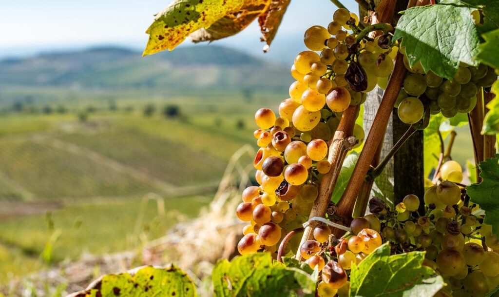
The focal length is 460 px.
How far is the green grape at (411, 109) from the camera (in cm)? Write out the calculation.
Edges: (410, 97), (410, 124)
Actual size ≈ 2.4 cm
Size in pixels = 124 - 97 = 27 px
Depth = focal length · actual size / size in pixels = 460 · 2.4 / 27 = 40.9 cm
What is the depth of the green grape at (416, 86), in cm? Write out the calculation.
Edges: (403, 85), (427, 85)
Actual size ≈ 2.1 cm
Size in pixels = 427 - 403 = 24 px
Depth = focal length · actual size / size in pixels = 460 · 2.1 / 24 = 40.2 cm
